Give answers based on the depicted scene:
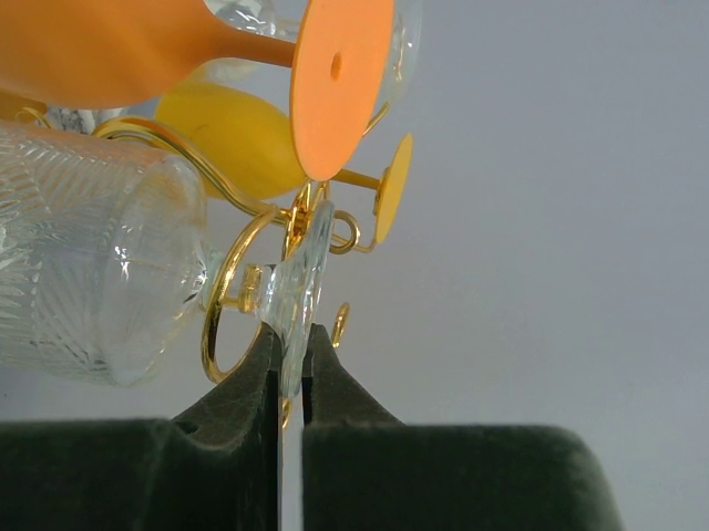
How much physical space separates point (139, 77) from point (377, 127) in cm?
37.9

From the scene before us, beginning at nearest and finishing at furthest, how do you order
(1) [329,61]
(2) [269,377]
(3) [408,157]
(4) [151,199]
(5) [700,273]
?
(2) [269,377] → (4) [151,199] → (1) [329,61] → (3) [408,157] → (5) [700,273]

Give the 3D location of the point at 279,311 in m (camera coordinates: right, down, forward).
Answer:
(-0.021, 0.013, 0.136)

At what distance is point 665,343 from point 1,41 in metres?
0.463

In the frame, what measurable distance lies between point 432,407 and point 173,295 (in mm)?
315

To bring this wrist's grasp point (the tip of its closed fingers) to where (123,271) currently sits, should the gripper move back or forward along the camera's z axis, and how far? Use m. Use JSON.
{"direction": "back", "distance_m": 0.031}

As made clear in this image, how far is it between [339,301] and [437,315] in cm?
9.0

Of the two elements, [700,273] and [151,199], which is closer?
[151,199]

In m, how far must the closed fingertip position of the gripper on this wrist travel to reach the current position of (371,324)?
0.295

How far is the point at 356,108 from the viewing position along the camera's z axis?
0.177 meters

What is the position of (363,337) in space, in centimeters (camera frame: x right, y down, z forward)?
(0.8, 6.5, 43.5)

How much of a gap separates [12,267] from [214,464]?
0.322 ft

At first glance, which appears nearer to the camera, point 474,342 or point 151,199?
point 151,199

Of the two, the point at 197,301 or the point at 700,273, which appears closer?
the point at 197,301

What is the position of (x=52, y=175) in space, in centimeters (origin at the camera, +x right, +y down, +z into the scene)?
(-7.9, -2.4, 12.0)

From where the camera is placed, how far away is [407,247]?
1.523 feet

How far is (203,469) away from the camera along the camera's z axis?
41mm

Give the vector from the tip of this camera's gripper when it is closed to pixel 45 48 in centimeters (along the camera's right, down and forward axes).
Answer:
(-9.2, -9.7, 1.3)

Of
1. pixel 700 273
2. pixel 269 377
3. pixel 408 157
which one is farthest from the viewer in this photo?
pixel 700 273

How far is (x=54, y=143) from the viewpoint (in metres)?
0.126

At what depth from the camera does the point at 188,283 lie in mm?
135

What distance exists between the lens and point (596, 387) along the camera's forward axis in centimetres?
39.2

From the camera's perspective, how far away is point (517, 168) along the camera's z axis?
48.1 cm

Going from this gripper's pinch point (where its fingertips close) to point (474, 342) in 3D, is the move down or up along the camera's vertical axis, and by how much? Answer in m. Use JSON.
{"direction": "down", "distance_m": 0.046}

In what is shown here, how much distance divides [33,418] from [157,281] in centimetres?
42.9

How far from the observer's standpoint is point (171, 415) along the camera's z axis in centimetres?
42.6

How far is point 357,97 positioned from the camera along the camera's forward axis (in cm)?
17.4
